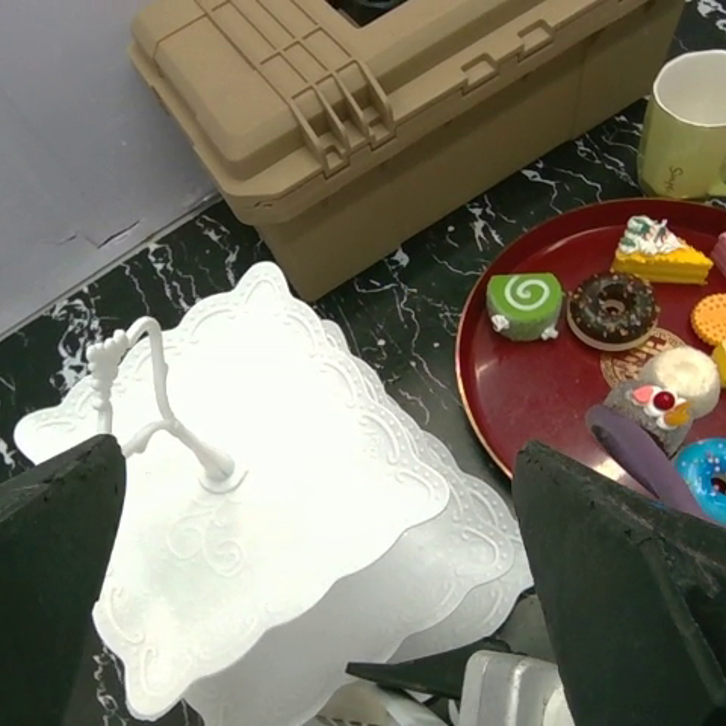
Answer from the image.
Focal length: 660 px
(1) quick check: gripper to the left of the blue donut?
(A) Yes (B) No
Solution: A
(2) What sideways direction in this view does the dark red tray at [533, 384] need to be moved for it to be in line with the gripper?
(A) right (B) left
Solution: B
(3) Would advancing the gripper 6.7 centimeters along its pointing direction leave the fingertips short of the point level with the blue donut?
(A) No (B) Yes
Solution: B
(4) Along the gripper's pointing axis, does a displacement of 40 centimeters leave the fingertips short of the plane level with the dark red tray at [533, 384]?
(A) Yes (B) No
Solution: B
